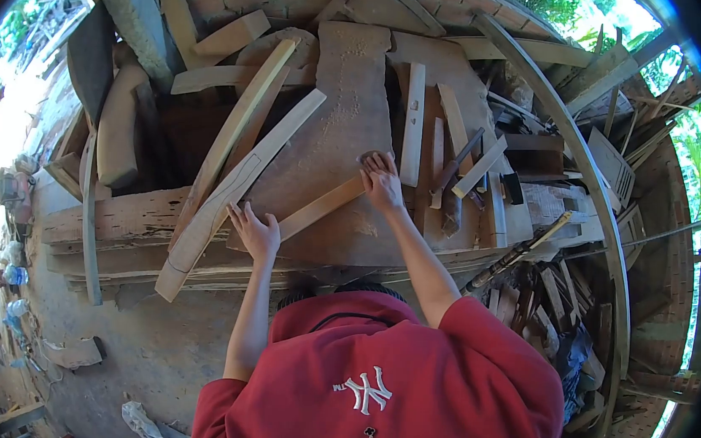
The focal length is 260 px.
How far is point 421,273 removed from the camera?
459 millimetres

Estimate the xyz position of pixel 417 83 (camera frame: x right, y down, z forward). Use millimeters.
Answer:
(218, -438, 735)

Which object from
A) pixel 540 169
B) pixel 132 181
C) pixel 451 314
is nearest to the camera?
pixel 451 314

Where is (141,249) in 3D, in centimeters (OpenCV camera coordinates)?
(-69.5, 9.0, 65.0)

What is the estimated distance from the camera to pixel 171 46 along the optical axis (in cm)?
68.1

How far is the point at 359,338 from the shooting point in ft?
0.944

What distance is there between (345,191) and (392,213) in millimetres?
130

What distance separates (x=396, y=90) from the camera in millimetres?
745

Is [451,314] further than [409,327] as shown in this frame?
Yes

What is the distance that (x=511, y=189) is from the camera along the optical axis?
66.1cm

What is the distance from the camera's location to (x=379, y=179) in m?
0.555

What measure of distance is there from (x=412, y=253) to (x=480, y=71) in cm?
104.7

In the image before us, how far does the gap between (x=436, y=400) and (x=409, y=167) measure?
1.866ft

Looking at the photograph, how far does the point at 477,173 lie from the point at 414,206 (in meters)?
0.198

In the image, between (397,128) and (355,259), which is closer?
(355,259)

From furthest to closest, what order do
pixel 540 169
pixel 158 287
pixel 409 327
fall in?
pixel 540 169 → pixel 158 287 → pixel 409 327

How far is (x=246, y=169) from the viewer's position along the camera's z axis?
593mm

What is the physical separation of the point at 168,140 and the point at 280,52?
2.094 feet

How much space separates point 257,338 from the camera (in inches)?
15.59

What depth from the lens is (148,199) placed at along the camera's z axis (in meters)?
0.588

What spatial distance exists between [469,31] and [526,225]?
3.002ft

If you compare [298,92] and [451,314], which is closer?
[451,314]

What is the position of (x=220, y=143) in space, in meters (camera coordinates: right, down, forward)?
(-0.338, -0.205, 0.600)
